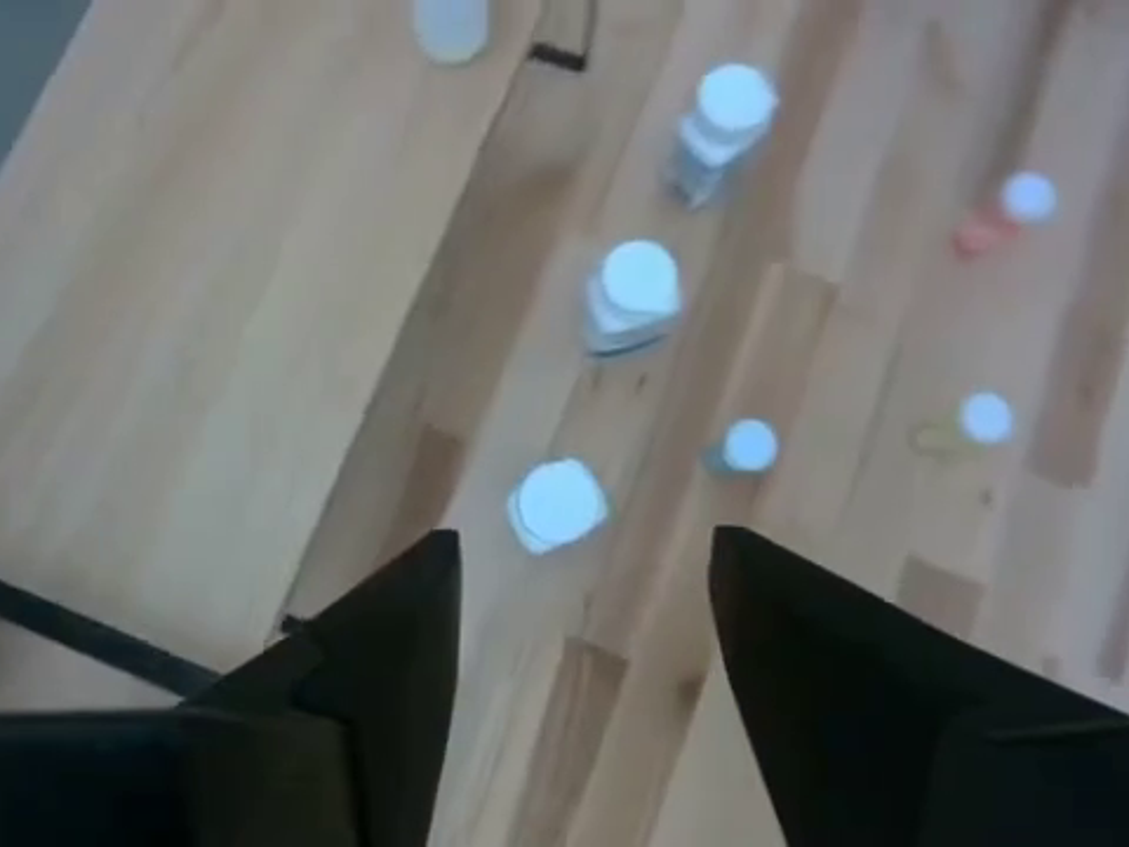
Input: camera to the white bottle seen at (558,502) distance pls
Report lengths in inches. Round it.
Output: 15 in
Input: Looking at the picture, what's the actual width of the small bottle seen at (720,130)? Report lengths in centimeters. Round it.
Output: 4 cm
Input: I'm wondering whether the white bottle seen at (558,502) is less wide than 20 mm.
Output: no
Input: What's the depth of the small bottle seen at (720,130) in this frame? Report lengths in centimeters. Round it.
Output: 41 cm
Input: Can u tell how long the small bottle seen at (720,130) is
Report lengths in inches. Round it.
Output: 3 in
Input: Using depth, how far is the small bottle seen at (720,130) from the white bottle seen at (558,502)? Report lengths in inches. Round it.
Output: 9 in
